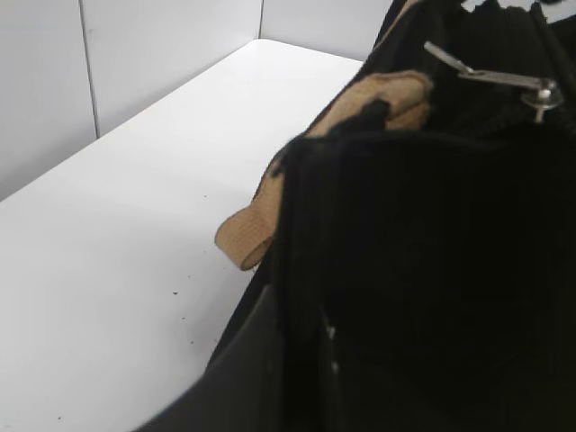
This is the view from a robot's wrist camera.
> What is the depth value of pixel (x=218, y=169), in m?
About 0.577 metres
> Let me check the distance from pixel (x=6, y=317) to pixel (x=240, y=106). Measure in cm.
About 48.0 centimetres
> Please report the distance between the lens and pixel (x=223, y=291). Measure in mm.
About 420 millimetres
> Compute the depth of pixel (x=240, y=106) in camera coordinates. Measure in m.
About 0.739 metres
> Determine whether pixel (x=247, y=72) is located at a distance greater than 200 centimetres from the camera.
Nope
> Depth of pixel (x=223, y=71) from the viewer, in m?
About 0.845 metres
